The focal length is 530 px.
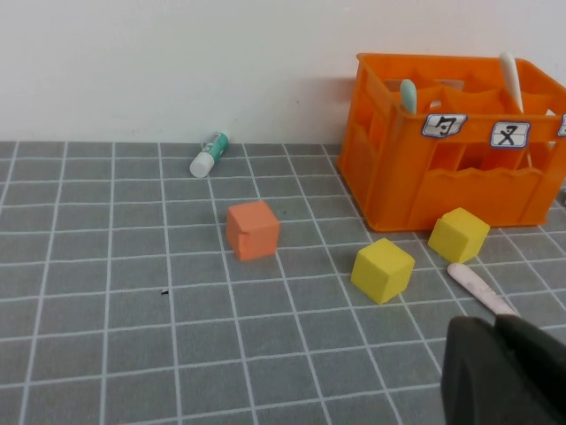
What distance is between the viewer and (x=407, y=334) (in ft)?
1.410

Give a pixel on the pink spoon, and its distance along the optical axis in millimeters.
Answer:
[477, 288], 486 millimeters

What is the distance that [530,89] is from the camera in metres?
0.587

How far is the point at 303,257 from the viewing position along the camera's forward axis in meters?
0.487

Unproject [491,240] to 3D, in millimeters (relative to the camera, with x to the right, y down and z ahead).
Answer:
(220, 21, 560)

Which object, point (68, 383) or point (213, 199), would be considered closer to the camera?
point (68, 383)

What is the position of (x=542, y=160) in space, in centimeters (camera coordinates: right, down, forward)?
(25.8, -5.8, 53.0)

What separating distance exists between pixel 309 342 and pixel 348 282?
0.077m

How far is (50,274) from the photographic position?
43.6 cm

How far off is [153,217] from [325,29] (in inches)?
10.60

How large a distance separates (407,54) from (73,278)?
38.8cm

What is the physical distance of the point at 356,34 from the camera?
58.1 centimetres

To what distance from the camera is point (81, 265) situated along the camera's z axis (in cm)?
44.8

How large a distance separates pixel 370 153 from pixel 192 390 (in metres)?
0.281

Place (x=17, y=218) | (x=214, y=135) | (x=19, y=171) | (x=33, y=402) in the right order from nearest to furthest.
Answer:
(x=33, y=402) → (x=17, y=218) → (x=19, y=171) → (x=214, y=135)

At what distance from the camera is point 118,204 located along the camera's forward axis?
0.517 meters

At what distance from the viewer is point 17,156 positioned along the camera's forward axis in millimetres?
560

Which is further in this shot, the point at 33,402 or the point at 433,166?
the point at 433,166
